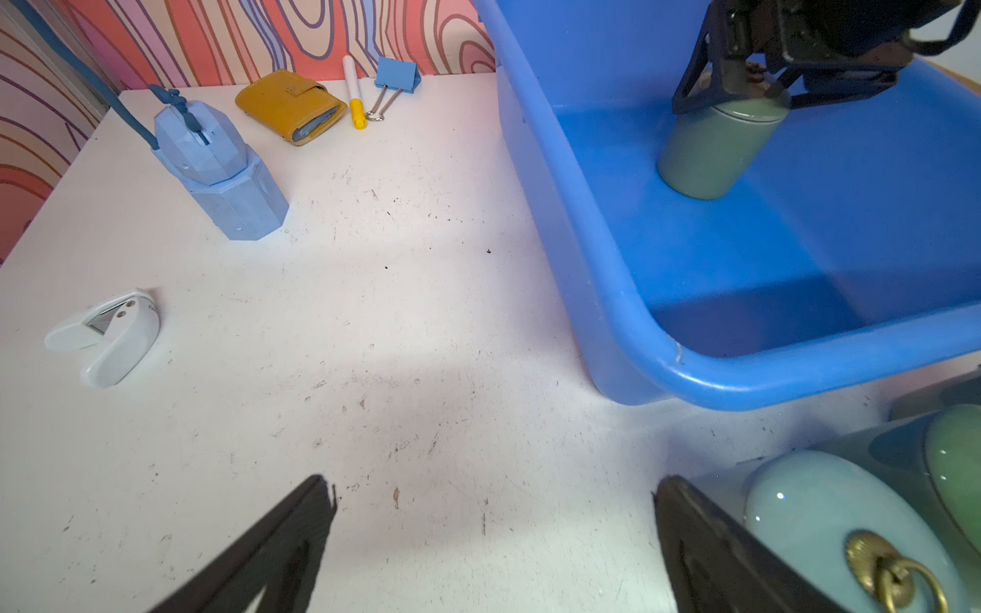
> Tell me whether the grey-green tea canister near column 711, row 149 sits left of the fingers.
no
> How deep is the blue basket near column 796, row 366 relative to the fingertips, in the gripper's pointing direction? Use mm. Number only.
42
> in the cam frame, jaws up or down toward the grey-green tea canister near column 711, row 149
up
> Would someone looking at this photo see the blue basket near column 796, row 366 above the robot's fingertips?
yes
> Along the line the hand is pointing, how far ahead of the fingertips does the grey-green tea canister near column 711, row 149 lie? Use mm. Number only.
273
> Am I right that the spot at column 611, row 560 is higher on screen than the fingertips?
no
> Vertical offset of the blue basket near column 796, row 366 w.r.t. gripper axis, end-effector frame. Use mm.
up by 9
